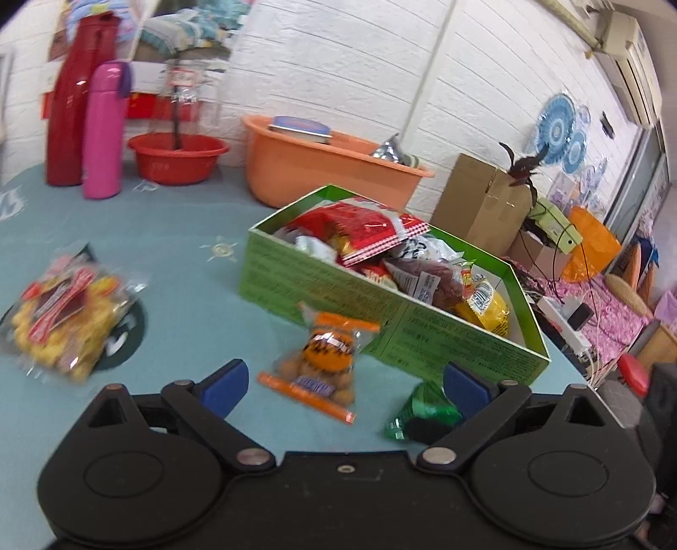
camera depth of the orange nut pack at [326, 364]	7.8 inches.
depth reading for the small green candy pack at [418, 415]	7.6 inches.
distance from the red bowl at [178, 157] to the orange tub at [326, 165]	8.8 inches.
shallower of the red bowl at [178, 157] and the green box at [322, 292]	The green box.
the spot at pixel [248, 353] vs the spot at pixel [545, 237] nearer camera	The spot at pixel [248, 353].
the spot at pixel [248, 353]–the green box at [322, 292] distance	2.9 inches.
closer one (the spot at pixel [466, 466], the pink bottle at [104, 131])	The spot at pixel [466, 466].
